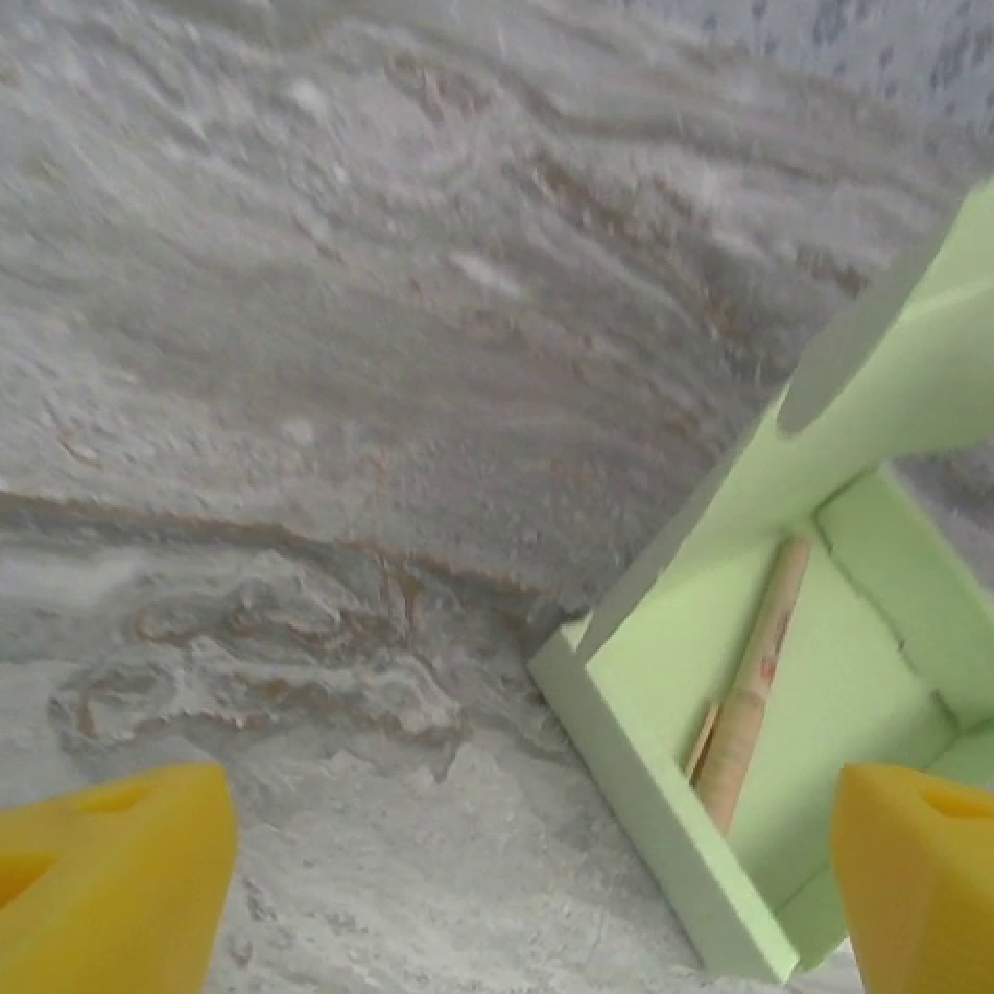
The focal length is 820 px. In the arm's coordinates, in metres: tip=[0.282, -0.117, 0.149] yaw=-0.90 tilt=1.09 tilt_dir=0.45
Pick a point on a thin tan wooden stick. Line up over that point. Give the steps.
Thin tan wooden stick: at (721, 777)
Going straight down, the gripper lands at: (315, 938)
Gap right in the image ≈ 0.114 m
Gap up in the image ≈ 0.047 m
Image right, in the arm's axes = (cos(yaw), sin(yaw)) = (cos(-0.90), sin(-0.90)) = (0.622, -0.783)
Image up, in the arm's axes = (-sin(yaw), cos(yaw)) = (0.783, 0.622)
Move = gap right × image right + gap up × image up = 0.114 × (0.622, -0.783) + 0.047 × (0.783, 0.622) = (0.108, -0.060) m
New position = tip + move = (0.282, -0.117) + (0.108, -0.060) = (0.390, -0.177) m
Distance to move = √(0.108² + (-0.060)²) = 0.124 m
Lined up before moving (within 0.02 m)? 0.124 ≥ 0.02, so no
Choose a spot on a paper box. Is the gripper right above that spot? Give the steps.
Paper box: at (907, 669)
Going straight down, the gripper lands at: (315, 938)
Gap right in the image ≈ 0.214 m
Gap up in the image ≈ 0.102 m
Image right, in the arm's axes = (cos(yaw), sin(yaw)) = (cos(-0.90), sin(-0.90)) = (0.622, -0.783)
Image up, in the arm's axes = (-sin(yaw), cos(yaw)) = (0.783, 0.622)
Move = gap right × image right + gap up × image up = 0.214 × (0.622, -0.783) + 0.102 × (0.783, 0.622) = (0.213, -0.104) m
New position = tip + move = (0.282, -0.117) + (0.213, -0.104) = (0.495, -0.221) m
Distance to move = √(0.213² + (-0.104)²) = 0.237 m
Lined up (within 0.02 m)? 0.237 ≥ 0.02, so no
